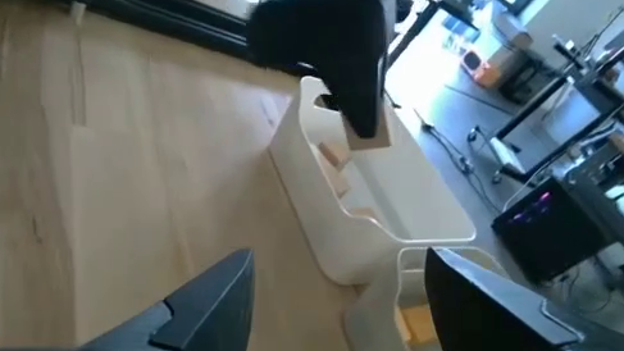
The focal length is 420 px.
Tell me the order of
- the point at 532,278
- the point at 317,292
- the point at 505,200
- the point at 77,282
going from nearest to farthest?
the point at 77,282 < the point at 317,292 < the point at 532,278 < the point at 505,200

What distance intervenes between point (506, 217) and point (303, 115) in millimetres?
2673

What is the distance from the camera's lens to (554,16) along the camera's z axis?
15.344 feet

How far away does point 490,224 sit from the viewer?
276.5 centimetres

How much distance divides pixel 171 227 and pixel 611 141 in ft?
10.37

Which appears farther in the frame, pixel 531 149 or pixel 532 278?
pixel 531 149

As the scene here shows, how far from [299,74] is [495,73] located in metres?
5.11

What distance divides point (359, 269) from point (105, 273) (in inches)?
7.47

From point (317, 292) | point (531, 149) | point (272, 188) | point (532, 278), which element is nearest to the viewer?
point (317, 292)

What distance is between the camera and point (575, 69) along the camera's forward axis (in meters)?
3.23

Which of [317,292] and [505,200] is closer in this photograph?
[317,292]

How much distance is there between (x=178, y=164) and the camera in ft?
1.16

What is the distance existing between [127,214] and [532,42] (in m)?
5.50

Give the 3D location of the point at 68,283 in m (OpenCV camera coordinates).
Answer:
(-0.143, 0.064, 0.238)

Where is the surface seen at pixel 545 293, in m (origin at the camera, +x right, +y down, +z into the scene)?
(1.428, 0.727, 2.524)

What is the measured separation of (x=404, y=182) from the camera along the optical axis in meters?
0.47

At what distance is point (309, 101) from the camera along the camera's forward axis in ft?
1.42

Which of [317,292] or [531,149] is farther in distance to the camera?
[531,149]

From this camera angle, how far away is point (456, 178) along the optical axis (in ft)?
9.78

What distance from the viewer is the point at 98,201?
11.29 inches

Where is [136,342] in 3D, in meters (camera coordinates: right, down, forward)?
(-0.025, 0.024, 0.059)

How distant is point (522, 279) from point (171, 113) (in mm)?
2648

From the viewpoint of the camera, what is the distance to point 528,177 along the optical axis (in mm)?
3376
